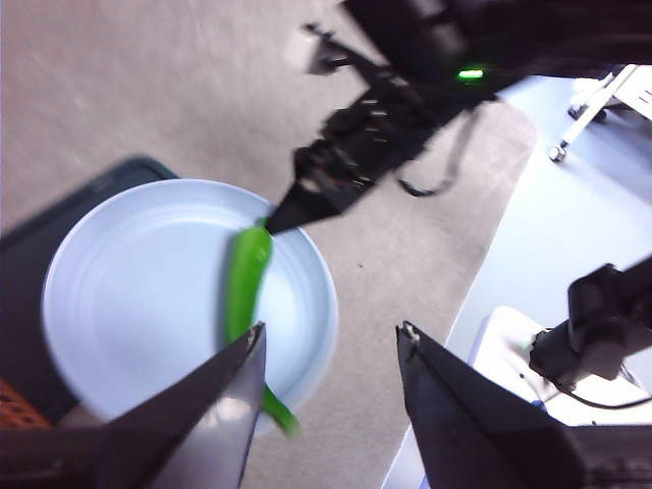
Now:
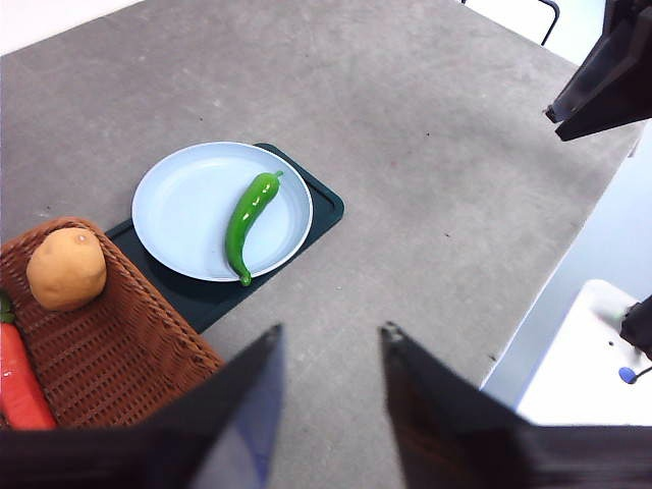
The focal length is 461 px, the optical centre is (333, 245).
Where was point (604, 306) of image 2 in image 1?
[514, 335]
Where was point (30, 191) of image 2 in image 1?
out of view
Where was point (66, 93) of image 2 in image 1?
out of view
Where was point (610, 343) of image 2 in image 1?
[521, 376]
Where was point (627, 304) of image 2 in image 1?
[533, 331]
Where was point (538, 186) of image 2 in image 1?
[445, 208]
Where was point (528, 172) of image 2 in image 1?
[435, 193]
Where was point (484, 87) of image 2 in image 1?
hidden
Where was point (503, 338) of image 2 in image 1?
hidden
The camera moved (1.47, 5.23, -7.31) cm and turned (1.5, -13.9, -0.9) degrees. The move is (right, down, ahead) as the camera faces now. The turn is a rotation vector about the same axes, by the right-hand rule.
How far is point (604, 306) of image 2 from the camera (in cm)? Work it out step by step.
Match in image 1: (514, 335)
Lens distortion: small
Corrected for the turn = (514, 335) rotated by (-1.5, 13.9, 0.9) degrees = (660, 366)
Parallax in y = 366 - 306 = 60 px
Pixels from centre = 366 - 245 = 121 px
Depth = (focal length × move down - pixels from centre × move ahead) / parallax = (461 × 5.23 - 121 × (-7.31)) / 60 = (2411.03 - (-884.51)) / 60 = 3295.54 / 60 = 54.9 cm
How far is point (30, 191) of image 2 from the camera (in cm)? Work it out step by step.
Match in image 1: out of view, so can't triangulate
Depth by eye ≈ 54.1 cm
